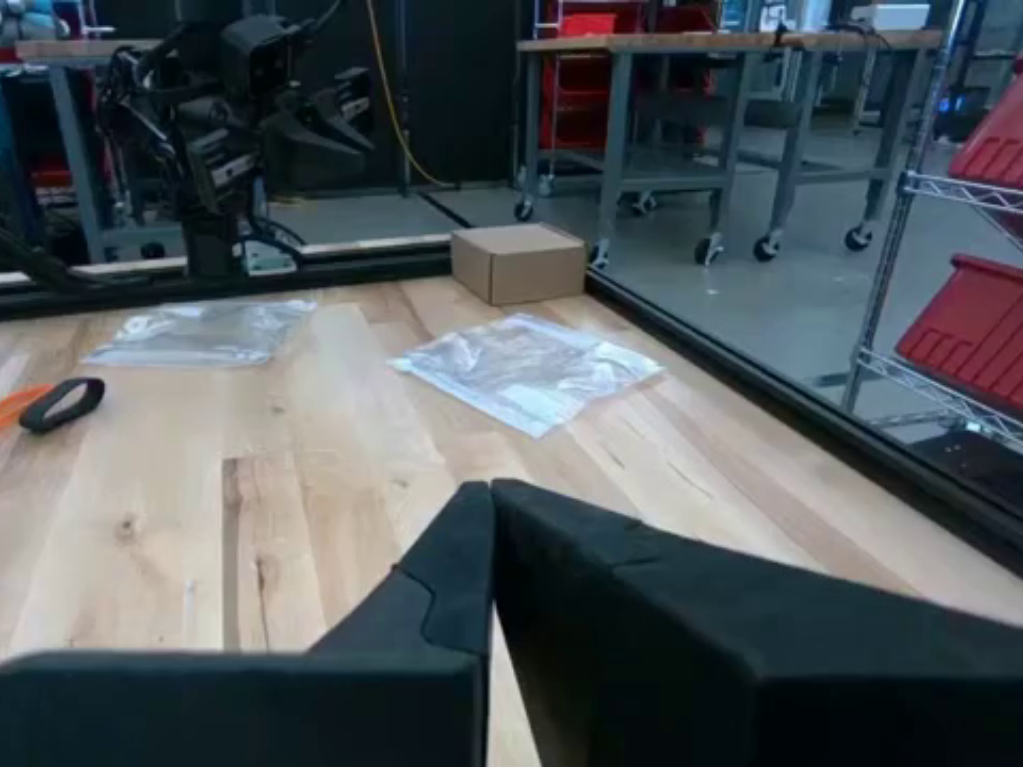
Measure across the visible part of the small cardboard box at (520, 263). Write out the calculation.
True span ≈ 13.8 cm
Opposite edges: (452, 269), (584, 258)
Span in the image = √((584 - 452)² + (269 - 258)²) = 132 px
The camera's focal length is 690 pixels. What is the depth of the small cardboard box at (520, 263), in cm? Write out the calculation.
Depth = focal length × true span / span in the image = 690 × 13.8 / 132 = 72.1 cm
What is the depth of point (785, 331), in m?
2.505
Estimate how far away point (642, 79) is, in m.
3.793
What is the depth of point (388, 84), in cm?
445.6
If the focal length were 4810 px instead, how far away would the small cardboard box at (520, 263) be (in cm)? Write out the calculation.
Depth = focal length × true span / span in the image = 4810 × 13.8 / 132 = 502.9 cm
